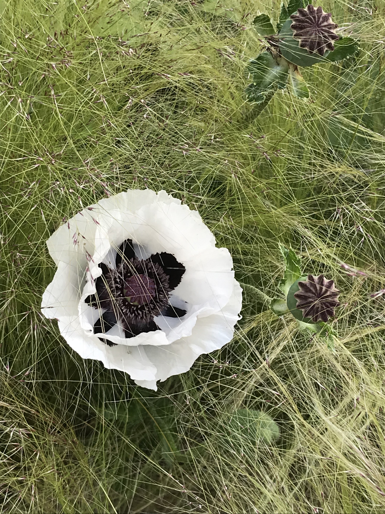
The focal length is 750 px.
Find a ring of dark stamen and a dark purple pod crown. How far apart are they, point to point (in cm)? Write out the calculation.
Ring of dark stamen: at (140, 289), depth ≈ 41.0 cm
Dark purple pod crown: at (314, 30), depth ≈ 40.0 cm
Difference in the image plane ≈ 16.7 cm
Depth difference = 41.0 - 40.0 = 1.0 cm
Total distance = √(difference in the image plane² + depth difference²) = √(16.7² + 1.0²) = 16.7 cm
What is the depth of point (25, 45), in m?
0.458
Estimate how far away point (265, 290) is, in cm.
48.9
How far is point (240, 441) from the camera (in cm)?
46.6
